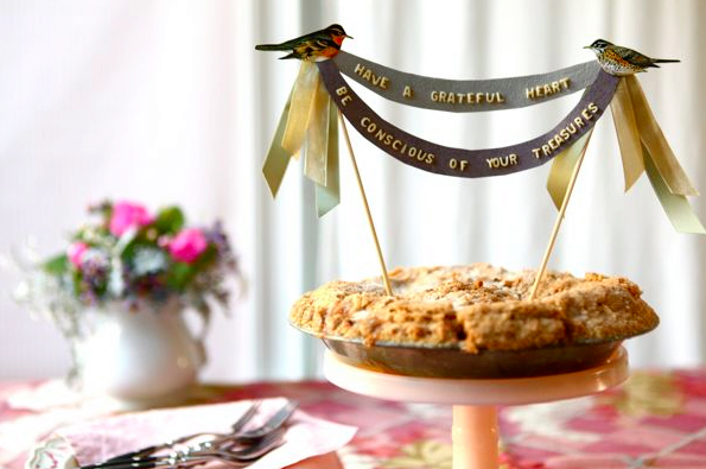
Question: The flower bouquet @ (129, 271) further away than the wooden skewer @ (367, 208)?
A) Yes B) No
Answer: A

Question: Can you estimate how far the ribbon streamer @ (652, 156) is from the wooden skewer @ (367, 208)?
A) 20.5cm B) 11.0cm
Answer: A

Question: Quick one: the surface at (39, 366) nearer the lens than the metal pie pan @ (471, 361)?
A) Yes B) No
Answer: B

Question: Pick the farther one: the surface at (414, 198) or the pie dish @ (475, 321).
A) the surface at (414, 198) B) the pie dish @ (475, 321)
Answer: A

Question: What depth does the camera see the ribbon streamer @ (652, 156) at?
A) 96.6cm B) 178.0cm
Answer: A

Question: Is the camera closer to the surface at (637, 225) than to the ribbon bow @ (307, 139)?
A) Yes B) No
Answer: B

